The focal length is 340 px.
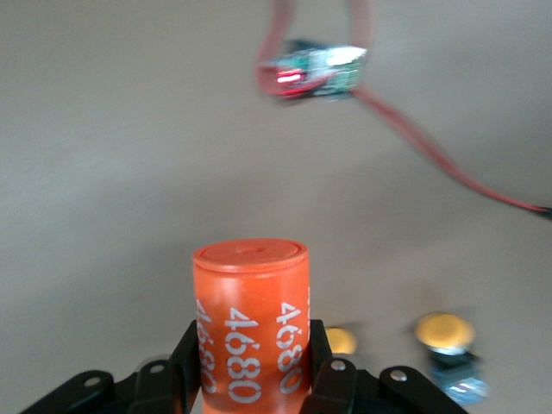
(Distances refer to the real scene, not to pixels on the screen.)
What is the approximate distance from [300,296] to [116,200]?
0.21 meters

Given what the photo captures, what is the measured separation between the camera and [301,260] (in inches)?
4.91

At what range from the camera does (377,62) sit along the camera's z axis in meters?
0.25

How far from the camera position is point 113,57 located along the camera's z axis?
0.814 ft

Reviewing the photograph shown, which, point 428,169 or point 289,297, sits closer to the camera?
point 289,297

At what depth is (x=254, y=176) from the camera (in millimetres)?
272

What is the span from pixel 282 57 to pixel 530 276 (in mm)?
285

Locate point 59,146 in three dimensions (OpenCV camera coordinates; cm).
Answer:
(-17.5, -5.2, 26.5)

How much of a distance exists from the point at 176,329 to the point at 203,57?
0.23 meters

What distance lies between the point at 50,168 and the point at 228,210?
148 mm

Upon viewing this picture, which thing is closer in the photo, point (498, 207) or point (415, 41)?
point (415, 41)

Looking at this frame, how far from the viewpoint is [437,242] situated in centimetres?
28.7

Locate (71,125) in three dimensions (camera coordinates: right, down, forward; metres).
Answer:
(-0.164, -0.067, 0.261)

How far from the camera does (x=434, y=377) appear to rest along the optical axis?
1.050 feet

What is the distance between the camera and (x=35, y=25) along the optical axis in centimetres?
24.2

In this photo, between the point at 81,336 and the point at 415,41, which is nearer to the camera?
the point at 415,41

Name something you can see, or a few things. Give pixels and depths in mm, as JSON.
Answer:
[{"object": "orange cylinder", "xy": [250, 320], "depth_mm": 115}, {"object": "small circuit board", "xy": [315, 69], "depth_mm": 241}]

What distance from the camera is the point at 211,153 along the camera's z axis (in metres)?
0.27
